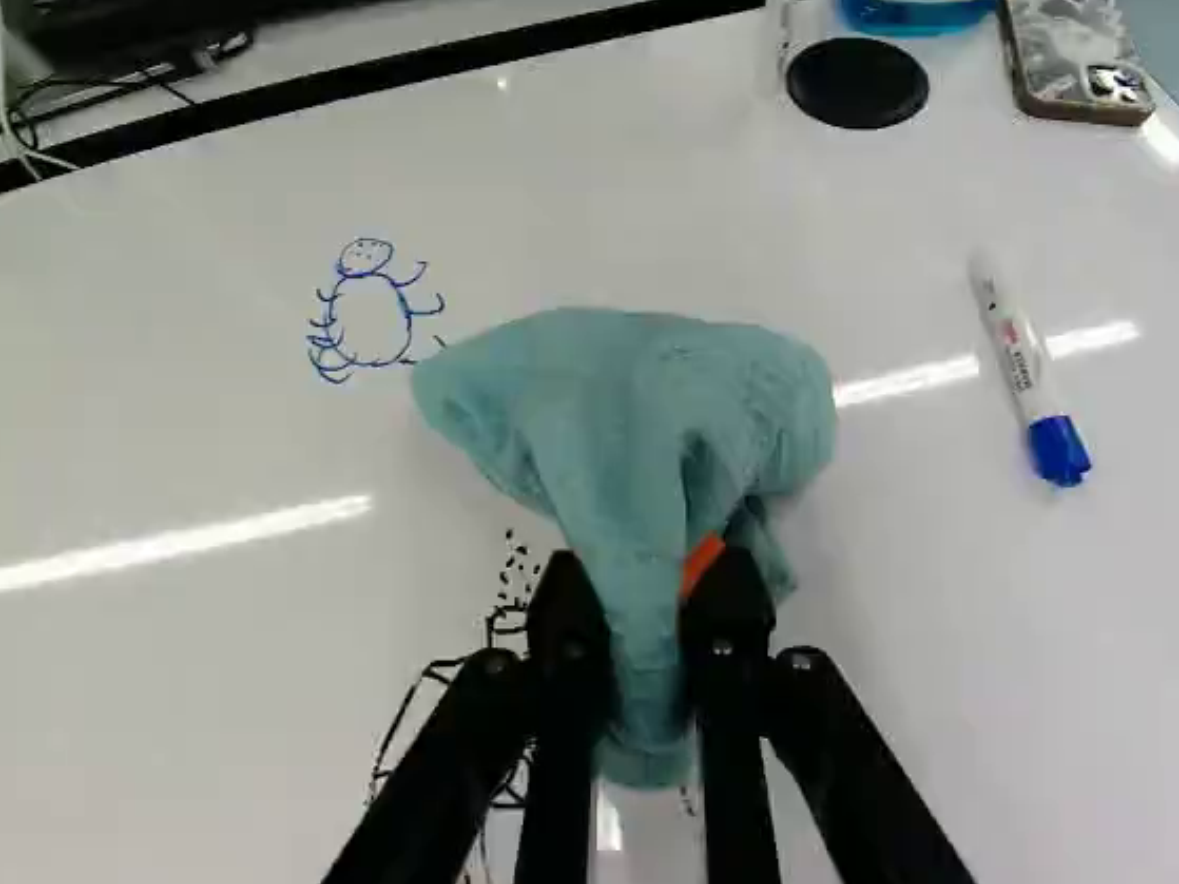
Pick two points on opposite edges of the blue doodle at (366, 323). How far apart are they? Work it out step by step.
True size ≈ 6.8 cm
Endpoints: (335, 382), (392, 276)
Size in the image = √((392 − 335)² + (382 − 276)²) = 120 px
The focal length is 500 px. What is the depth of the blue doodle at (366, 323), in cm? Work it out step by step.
Depth = focal length × true size / size in the image = 500 × 6.8 / 120 = 28.3 cm
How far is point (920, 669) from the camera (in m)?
0.197
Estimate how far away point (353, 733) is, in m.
0.199
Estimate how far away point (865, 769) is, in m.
0.098
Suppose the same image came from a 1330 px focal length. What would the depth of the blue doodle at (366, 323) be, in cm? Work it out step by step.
Depth = focal length × true size / size in the image = 1330 × 6.8 / 120 = 75.4 cm
